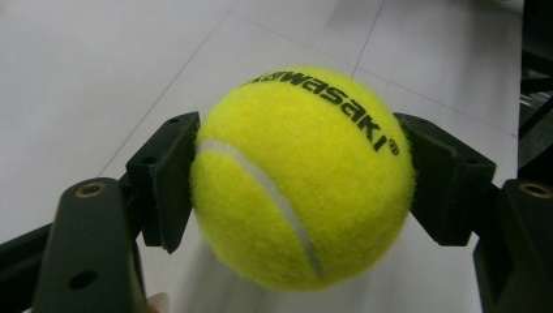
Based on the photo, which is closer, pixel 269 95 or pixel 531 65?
pixel 269 95

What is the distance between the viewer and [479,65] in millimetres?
197

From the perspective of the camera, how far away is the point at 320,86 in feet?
0.203

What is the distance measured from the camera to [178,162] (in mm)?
81

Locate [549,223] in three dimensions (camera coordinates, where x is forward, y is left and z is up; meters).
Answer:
(0.059, -0.057, -0.014)

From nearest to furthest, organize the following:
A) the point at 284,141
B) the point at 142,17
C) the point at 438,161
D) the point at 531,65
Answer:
1. the point at 284,141
2. the point at 438,161
3. the point at 142,17
4. the point at 531,65

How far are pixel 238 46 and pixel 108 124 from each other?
0.088 meters

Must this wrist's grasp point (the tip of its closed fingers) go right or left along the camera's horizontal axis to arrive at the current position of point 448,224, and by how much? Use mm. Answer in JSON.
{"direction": "right", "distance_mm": 44}

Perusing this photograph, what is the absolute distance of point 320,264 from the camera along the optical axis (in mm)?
61

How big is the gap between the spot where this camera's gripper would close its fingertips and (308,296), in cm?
6.7

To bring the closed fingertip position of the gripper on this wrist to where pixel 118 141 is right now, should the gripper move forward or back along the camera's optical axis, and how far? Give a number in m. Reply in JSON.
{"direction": "forward", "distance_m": 0.032}

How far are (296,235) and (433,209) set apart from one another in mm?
49

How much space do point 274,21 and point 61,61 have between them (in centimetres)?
12.9

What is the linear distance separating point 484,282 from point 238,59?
0.512 ft

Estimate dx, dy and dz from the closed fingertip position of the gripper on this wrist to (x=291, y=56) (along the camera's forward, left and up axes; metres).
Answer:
(0.071, -0.005, 0.058)

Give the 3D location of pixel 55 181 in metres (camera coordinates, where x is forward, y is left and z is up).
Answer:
(0.128, 0.100, -0.012)

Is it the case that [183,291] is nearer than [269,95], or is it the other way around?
[269,95]

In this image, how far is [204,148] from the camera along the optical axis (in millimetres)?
66

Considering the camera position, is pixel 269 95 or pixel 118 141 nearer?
pixel 269 95

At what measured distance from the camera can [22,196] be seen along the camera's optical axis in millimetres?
123

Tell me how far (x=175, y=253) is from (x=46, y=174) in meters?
0.071

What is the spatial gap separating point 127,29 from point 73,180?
0.322ft

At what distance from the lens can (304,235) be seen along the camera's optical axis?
5.7cm

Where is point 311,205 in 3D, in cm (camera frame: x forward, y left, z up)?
(5.5, -0.7, -1.0)

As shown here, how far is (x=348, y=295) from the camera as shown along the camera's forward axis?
0.404ft

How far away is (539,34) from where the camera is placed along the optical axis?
0.551m

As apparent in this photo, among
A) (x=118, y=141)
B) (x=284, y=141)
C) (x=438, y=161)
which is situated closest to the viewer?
(x=284, y=141)
